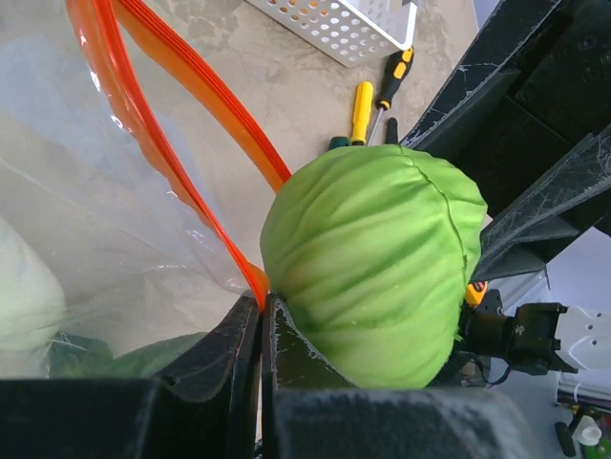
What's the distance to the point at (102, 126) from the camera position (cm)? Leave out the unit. 32.4
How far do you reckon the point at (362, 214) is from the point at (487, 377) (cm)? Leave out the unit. 63.7
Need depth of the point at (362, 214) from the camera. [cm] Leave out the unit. 12.4
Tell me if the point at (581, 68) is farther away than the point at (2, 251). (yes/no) No
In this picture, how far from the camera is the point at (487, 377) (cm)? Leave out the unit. 65.3
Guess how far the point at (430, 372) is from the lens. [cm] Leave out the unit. 12.9
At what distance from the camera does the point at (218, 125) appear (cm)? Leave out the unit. 39.6
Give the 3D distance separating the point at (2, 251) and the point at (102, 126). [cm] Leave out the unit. 12.0
